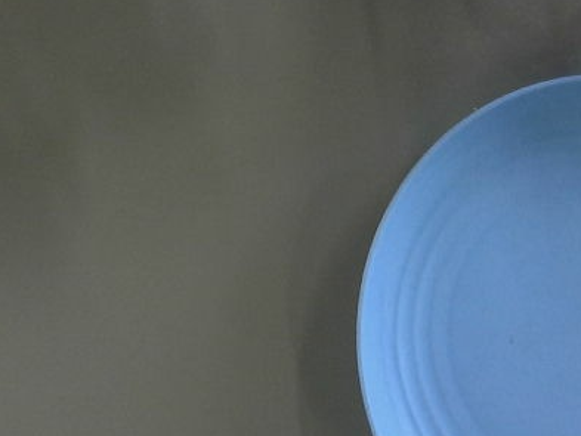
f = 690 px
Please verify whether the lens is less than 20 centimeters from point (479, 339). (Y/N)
N

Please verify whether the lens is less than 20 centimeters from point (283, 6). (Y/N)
N

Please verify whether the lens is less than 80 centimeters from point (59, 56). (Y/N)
Y

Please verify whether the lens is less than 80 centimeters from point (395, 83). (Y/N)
Y

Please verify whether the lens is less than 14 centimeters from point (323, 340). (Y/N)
N

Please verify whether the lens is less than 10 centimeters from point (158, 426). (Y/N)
N

